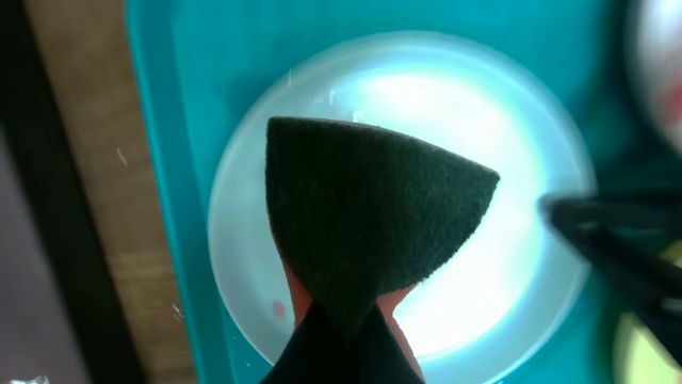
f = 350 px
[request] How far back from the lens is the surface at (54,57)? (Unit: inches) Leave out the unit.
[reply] 6.9
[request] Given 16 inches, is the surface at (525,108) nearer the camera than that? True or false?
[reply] true
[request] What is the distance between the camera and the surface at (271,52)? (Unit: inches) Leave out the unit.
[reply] 6.9
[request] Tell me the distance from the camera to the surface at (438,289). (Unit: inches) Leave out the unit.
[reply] 7.7
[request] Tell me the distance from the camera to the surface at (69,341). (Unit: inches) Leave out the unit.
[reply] 6.4
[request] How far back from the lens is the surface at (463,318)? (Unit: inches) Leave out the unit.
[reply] 7.8
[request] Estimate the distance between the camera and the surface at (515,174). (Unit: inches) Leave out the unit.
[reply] 7.2
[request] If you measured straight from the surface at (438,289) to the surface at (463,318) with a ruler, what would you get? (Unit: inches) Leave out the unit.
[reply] 0.9
